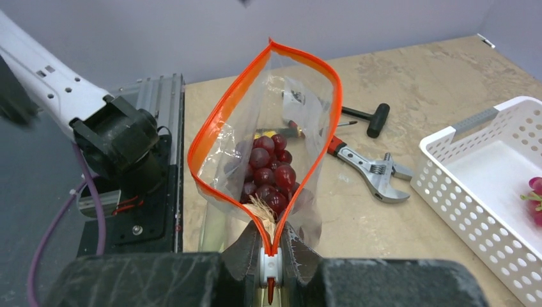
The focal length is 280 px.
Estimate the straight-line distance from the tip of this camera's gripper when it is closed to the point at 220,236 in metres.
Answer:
0.25

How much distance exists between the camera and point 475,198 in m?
0.30

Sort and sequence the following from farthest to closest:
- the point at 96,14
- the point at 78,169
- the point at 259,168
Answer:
the point at 96,14 → the point at 78,169 → the point at 259,168

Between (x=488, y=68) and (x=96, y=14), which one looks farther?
(x=488, y=68)

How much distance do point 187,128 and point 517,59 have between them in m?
0.72

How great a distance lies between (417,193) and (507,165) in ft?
0.51

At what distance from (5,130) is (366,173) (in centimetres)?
68.9

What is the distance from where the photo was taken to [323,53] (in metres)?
0.66

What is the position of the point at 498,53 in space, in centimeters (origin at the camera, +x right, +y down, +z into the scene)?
(51.3, -23.8, 63.0)

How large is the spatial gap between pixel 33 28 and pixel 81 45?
0.07 metres

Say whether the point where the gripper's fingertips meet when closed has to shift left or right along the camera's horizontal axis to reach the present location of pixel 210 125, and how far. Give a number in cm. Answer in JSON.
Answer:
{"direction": "left", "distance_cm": 4.2}

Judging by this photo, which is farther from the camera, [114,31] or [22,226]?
[114,31]

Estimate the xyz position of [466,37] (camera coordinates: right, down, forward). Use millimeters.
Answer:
(463, -291, 666)

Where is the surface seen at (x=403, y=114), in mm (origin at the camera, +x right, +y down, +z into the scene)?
(235, -78, 509)

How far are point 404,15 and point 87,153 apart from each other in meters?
0.67

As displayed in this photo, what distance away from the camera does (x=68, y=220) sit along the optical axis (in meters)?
0.41

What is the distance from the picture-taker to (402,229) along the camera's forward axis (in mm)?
369

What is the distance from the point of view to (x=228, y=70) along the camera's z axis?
0.65 meters

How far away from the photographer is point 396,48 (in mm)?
653

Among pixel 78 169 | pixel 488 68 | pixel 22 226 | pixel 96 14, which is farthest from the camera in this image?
pixel 488 68

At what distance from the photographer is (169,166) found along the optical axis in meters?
0.46

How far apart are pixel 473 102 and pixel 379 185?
29.3 centimetres

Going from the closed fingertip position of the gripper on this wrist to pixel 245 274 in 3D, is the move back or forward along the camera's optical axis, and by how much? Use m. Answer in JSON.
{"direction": "back", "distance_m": 0.075}

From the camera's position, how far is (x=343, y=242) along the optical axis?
0.36 meters

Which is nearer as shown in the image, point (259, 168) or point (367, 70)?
point (259, 168)

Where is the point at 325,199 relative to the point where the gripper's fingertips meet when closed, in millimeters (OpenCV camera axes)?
(75, 27, 261)

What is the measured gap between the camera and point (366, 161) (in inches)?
17.03
